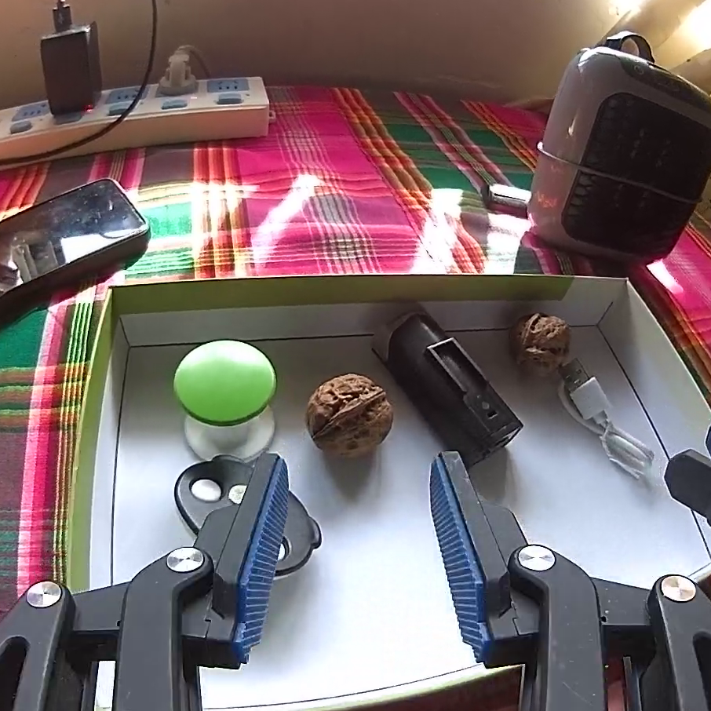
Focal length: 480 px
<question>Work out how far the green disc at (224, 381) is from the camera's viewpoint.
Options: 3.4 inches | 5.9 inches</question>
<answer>5.9 inches</answer>
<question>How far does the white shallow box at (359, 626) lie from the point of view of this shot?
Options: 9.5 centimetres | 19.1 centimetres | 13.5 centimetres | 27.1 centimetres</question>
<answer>13.5 centimetres</answer>
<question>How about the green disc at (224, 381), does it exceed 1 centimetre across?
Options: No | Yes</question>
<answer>Yes</answer>
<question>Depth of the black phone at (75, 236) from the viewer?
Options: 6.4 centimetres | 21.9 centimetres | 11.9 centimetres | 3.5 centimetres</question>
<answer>21.9 centimetres</answer>
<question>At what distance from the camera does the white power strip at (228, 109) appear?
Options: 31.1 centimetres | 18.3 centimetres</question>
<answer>31.1 centimetres</answer>
